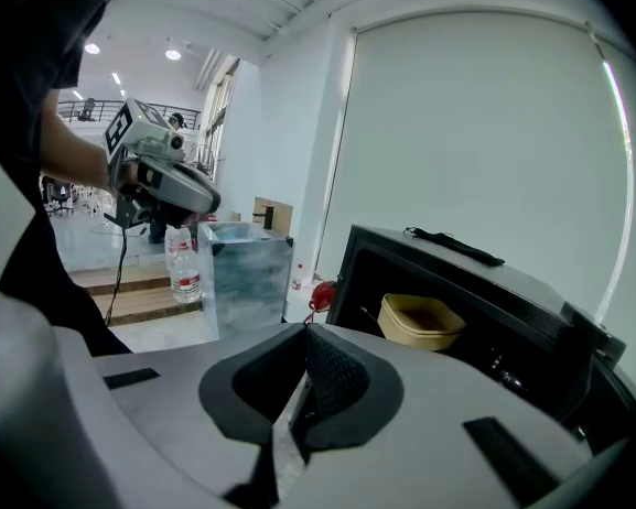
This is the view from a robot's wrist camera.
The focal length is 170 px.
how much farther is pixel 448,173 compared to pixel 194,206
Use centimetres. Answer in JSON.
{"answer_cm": 52.3}
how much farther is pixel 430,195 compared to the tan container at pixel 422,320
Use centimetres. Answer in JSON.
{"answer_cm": 42.4}
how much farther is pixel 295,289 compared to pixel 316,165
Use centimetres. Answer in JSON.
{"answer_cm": 25.3}
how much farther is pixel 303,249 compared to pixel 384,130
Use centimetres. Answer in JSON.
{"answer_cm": 36.8}
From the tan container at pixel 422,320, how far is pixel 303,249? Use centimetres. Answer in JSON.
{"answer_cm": 95.2}
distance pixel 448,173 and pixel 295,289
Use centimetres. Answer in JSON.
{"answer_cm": 121.4}
